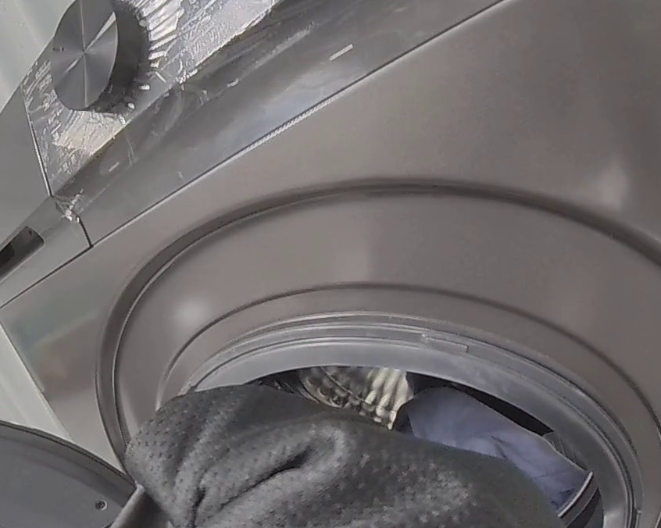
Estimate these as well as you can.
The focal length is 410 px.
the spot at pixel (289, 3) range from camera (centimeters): 13.2
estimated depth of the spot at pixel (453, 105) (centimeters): 14.1
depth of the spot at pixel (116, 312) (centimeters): 24.0
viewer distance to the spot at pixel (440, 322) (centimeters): 18.8
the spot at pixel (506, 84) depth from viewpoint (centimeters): 13.4
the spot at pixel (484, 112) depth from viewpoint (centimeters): 14.0
